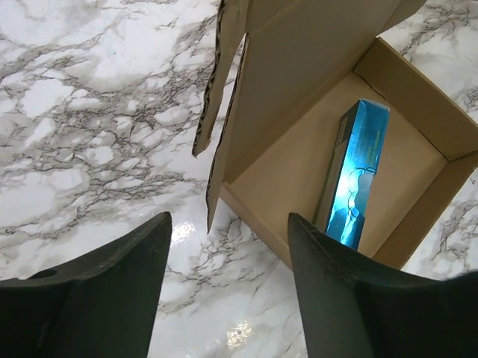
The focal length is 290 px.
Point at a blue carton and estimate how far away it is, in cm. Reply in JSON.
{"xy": [362, 128], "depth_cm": 32.1}
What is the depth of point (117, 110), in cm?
34.1
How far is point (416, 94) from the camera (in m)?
0.355
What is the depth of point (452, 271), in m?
0.352
